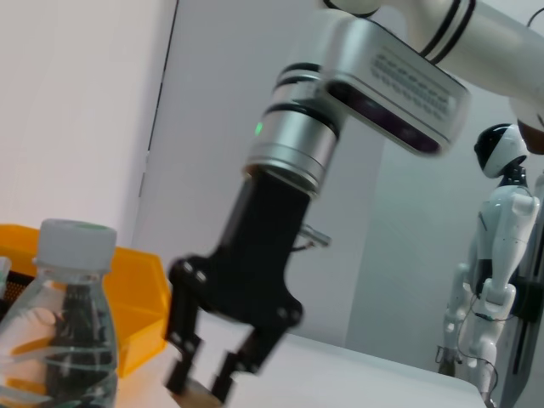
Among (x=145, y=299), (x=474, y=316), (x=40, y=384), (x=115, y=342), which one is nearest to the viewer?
(x=40, y=384)

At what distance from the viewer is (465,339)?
6.097 ft

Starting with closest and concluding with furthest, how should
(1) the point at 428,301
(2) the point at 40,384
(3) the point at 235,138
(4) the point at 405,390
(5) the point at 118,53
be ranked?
(2) the point at 40,384
(4) the point at 405,390
(5) the point at 118,53
(3) the point at 235,138
(1) the point at 428,301

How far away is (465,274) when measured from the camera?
2288 mm

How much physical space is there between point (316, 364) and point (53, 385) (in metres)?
0.540

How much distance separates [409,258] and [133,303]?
2.257m

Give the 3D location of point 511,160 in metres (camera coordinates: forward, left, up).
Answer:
(2.045, -0.959, 0.181)

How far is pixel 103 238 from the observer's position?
22.5 cm

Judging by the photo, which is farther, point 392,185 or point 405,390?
point 392,185

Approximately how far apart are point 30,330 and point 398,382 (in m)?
0.581

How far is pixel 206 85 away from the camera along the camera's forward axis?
92.3cm

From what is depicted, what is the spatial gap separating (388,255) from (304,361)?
2.052 m

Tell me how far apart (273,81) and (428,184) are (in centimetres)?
193.3

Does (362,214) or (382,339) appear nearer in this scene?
(362,214)

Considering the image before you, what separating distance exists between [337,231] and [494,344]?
1.170 meters

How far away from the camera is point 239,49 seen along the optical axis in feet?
2.997

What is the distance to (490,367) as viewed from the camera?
172.8 centimetres

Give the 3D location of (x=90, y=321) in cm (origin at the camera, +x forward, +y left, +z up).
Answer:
(22.1, 7.4, -4.9)

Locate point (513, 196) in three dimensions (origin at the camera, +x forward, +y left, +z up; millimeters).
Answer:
(1842, -873, 34)

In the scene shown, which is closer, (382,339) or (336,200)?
(336,200)

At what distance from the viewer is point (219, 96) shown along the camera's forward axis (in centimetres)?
91.8

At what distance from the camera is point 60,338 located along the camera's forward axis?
211 mm

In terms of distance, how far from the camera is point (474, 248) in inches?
83.97
